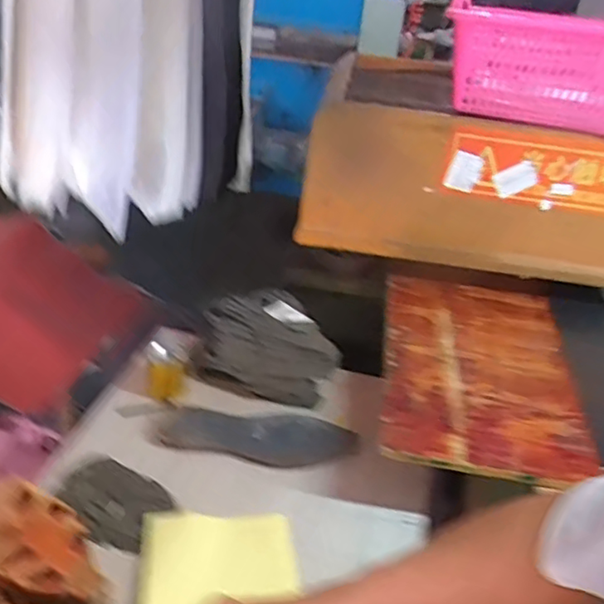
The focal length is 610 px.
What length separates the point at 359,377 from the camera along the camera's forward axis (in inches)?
48.13

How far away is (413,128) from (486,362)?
444 millimetres

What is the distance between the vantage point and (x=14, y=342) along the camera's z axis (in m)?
1.84

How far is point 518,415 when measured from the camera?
95.9 cm

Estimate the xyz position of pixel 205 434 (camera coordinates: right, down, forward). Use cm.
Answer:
(-16.2, 22.1, 102.4)

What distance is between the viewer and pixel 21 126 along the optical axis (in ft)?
1.92

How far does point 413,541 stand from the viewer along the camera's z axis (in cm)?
91.2

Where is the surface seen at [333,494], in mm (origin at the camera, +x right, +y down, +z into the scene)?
(50, 308, 979)

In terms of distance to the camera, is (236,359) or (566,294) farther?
(566,294)

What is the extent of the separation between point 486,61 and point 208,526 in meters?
0.98

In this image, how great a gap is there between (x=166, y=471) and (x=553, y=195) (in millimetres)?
857

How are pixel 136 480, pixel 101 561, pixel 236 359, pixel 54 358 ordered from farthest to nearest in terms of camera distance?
pixel 54 358
pixel 236 359
pixel 136 480
pixel 101 561

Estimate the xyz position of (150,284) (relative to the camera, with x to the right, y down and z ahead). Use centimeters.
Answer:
(-53.7, -6.0, 217.2)

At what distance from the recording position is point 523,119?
1102 millimetres

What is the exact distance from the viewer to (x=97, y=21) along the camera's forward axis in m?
0.48

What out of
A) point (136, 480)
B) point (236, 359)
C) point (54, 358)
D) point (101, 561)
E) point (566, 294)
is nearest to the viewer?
point (101, 561)

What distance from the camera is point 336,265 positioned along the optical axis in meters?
1.32

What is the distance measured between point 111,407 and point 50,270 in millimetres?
982

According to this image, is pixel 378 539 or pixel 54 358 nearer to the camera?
pixel 378 539

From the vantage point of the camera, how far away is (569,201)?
116.3 cm

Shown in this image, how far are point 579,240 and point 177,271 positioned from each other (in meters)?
1.32

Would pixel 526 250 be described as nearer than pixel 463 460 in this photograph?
No

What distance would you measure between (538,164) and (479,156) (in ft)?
0.35
